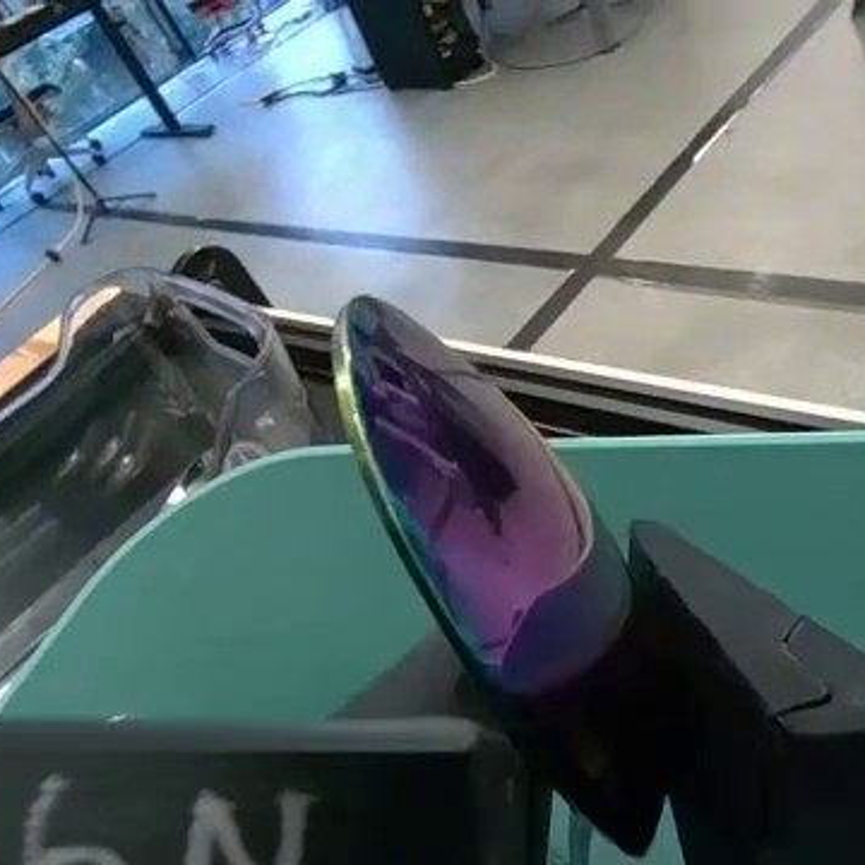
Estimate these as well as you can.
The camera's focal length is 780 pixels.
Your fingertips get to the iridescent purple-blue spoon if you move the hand 1.6 cm left, 2.2 cm up and 3.1 cm back.
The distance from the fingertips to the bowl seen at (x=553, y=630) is 3.8 cm.
